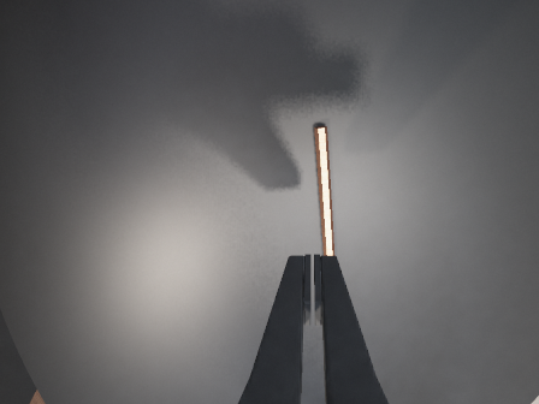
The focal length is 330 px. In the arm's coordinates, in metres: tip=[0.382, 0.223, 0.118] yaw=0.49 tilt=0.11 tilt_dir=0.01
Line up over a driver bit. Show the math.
Driver bit: pixel (325, 189)
Spot straight below the gripper: (303, 211)
Error right in the image ≈ 0.010 m
Error up in the image ≈ 0.012 m
Image right, in the arm's axes = (cos(yaw), sin(yaw)) = (cos(0.49), sin(0.49)) = (0.882, 0.471)
Image up, in the arm's axes = (-sin(yaw), cos(yaw)) = (-0.471, 0.882)
Move = error right × image right + error up × image up = 0.010 × (0.882, 0.471) + 0.012 × (-0.471, 0.882) = (0.003, 0.015) m
Goal = tip + move = (0.382, 0.223) + (0.003, 0.015) = (0.385, 0.238) m
Distance to move = √(0.003² + 0.015²) = 0.015 m
Lined up to begin with (within 0.02 m)? 0.015 < 0.02, so yes
